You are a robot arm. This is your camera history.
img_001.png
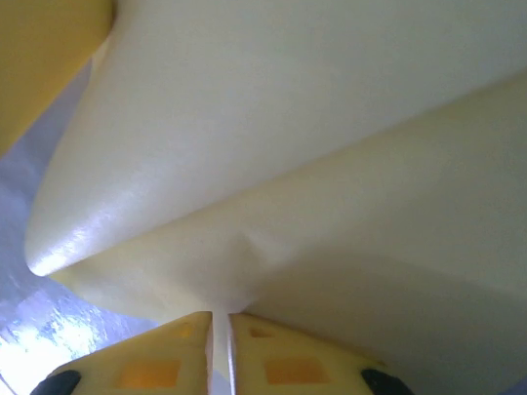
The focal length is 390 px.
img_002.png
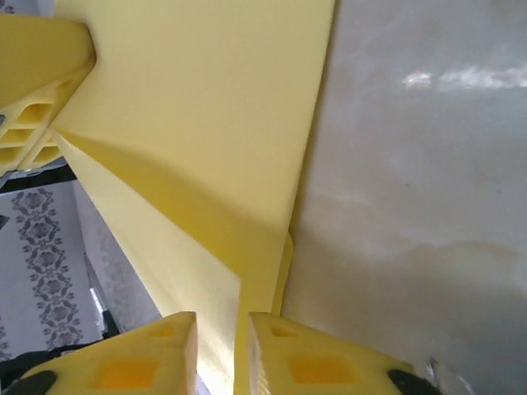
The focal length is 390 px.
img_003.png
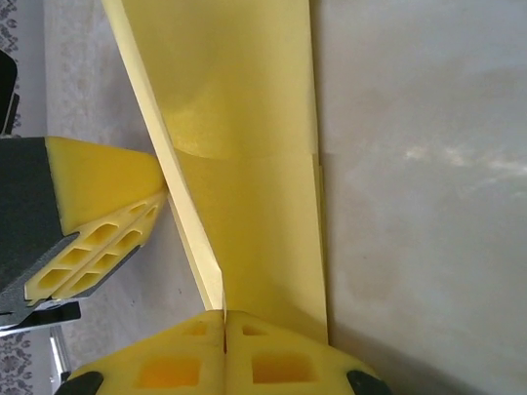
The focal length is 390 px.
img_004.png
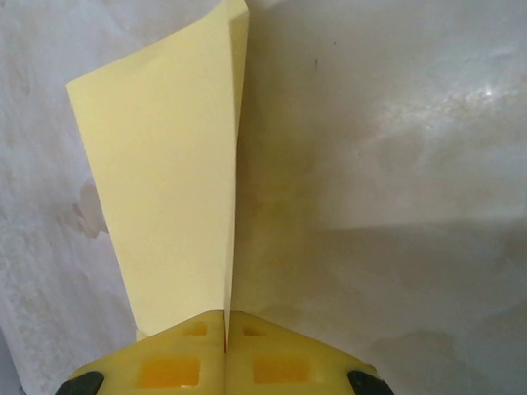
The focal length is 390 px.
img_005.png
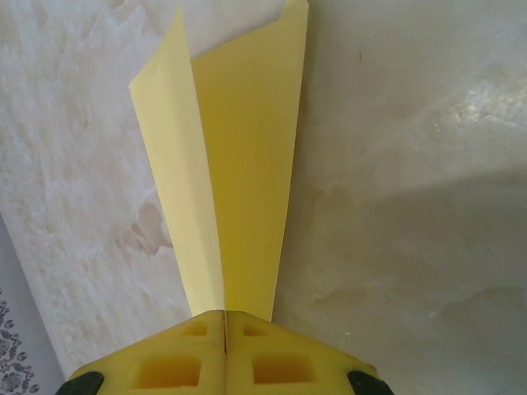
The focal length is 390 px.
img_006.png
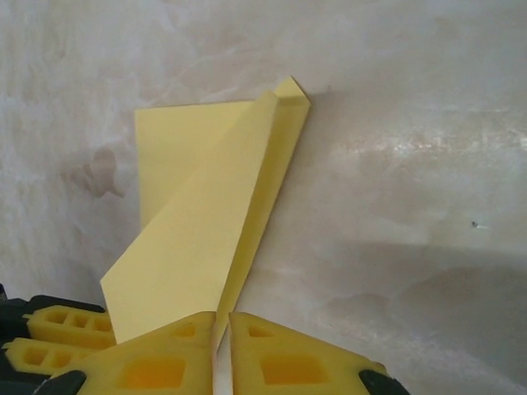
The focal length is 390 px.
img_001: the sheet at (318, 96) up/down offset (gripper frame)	Up 2 inches
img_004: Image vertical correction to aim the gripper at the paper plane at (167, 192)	Up
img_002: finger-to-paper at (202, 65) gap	3 inches
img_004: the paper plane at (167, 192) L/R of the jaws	Left
